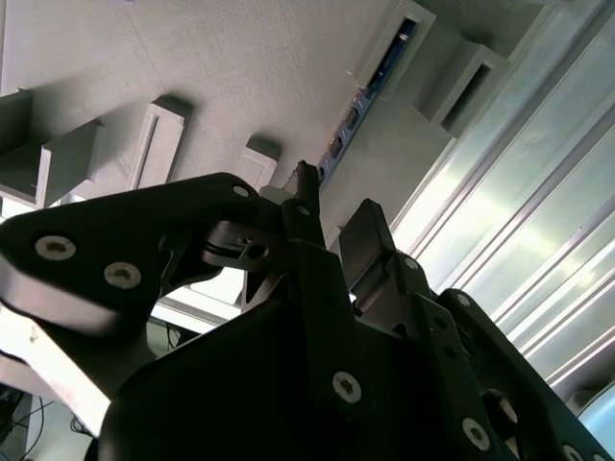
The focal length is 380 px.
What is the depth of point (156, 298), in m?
0.068
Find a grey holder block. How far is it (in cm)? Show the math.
Location: (167, 115)
Edge pixels: (139, 141), (178, 151)
Span in the image = √((178 - 139)² + (151 - 141)²) = 40 px
Real span ≈ 1.8 cm
Distance = focal length · real span / span in the image = 380 · 1.8 / 40 = 17.1 cm
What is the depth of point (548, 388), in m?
0.094
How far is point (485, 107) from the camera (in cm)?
18.5
